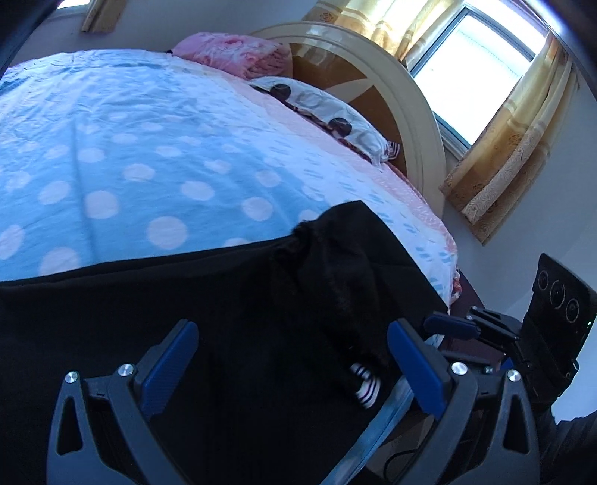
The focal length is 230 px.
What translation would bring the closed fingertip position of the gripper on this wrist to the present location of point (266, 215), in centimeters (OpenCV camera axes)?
(-2.4, -7.2, 8.0)

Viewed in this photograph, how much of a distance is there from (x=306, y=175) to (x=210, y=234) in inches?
7.22

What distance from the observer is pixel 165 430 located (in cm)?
7.7

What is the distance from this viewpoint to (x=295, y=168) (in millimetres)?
303

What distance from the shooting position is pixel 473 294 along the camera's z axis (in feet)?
1.715

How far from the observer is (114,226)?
0.120 m

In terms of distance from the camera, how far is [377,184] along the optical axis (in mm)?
435

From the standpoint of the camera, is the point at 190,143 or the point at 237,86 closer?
the point at 190,143

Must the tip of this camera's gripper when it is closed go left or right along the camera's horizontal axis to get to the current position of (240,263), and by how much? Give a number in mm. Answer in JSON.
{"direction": "left", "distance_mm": 34}

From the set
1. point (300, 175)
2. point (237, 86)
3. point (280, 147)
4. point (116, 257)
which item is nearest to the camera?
point (116, 257)

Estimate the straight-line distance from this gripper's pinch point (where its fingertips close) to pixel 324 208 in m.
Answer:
0.155

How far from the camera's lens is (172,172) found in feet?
0.606

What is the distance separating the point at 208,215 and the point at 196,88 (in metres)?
0.461

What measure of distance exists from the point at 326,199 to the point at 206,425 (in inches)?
10.07

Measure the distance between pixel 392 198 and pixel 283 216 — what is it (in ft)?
0.912

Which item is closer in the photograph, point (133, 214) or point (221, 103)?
point (133, 214)

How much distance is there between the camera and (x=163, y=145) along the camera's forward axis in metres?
0.205

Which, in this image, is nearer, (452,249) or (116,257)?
(116,257)

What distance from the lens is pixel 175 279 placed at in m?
0.119

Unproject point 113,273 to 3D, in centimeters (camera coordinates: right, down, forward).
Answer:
(-9.9, 1.0, 9.9)

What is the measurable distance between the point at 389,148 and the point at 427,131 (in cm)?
22.3

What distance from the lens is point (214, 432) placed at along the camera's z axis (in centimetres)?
8.7

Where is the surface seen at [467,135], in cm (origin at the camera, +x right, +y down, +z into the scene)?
(87.1, -59.5, 76.7)

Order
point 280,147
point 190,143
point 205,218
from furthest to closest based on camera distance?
point 280,147 → point 190,143 → point 205,218

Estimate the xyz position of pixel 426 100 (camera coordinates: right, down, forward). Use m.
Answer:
(0.588, -0.681, 0.703)

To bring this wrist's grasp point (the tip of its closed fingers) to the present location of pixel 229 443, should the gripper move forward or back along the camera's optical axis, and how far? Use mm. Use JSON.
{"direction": "back", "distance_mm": 45}

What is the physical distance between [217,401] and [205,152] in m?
0.248
